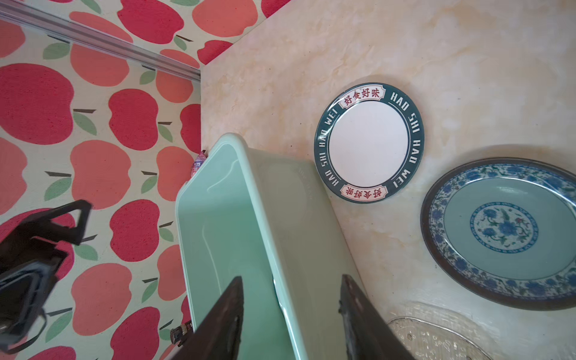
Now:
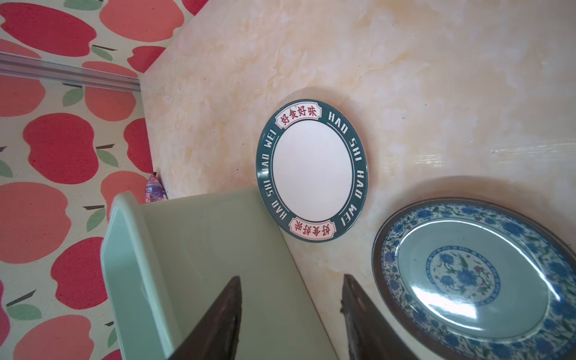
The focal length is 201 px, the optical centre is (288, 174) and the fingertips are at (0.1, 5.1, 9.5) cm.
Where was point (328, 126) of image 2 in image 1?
[388, 105]
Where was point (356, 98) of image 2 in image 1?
[416, 84]
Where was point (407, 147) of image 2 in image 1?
[460, 122]
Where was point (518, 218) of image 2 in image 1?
[558, 172]
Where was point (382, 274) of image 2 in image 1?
[428, 229]
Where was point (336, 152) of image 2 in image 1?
[394, 127]
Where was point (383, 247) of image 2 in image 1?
[432, 205]
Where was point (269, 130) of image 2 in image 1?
[332, 109]
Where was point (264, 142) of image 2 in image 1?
[324, 120]
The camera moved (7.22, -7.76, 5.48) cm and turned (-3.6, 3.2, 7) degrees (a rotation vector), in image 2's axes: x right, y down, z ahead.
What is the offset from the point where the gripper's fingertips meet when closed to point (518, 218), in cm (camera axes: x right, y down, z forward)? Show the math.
Match in image 1: (558, 172)
Lens distortion: small
With the camera's turn undone = (558, 172) rotated by (3.6, -3.2, -7) degrees = (528, 130)
Shift in y = 130 - 218 = -88 px
Pixels from centre = 130 - 174 = -44 px
Depth = (focal length × move down - pixels from centre × move ahead) / shift = (201 × (-7.76) - (-44) × 5.48) / (-88) = (-1559.76 - (-241.12)) / (-88) = -1318.64 / (-88) = 15.0 cm
Right of the camera ≈ 17.1 cm
Down from the camera ≈ 3.1 cm
From the fingertips = (right, down, depth) - fingertips = (17.1, 3.1, 15.0) - (0.1, 5.1, 9.5) = (17.0, -2.0, 5.5) cm
If I closed now, would that point be between the fingertips? no
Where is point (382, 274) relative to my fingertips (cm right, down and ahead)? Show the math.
Match in image 1: (428, 229)
Lens distortion: small
With the camera's turn undone = (428, 229) rotated by (3.6, -3.2, -7) degrees = (415, 198)
Shift in y = 198 - 274 = -76 px
Pixels from centre = 198 - 174 = 24 px
Depth = (focal length × move down - pixels from centre × move ahead) / shift = (201 × (-7.76) - 24 × 5.48) / (-76) = (-1559.76 - 131.52) / (-76) = -1691.28 / (-76) = 22.3 cm
Right of the camera ≈ 10.3 cm
Down from the camera ≈ 10.3 cm
From the fingertips = (right, down, depth) - fingertips = (10.3, 10.3, 22.3) - (0.1, 5.1, 9.5) = (10.2, 5.2, 12.8) cm
If I closed now, would that point be between the fingertips? no
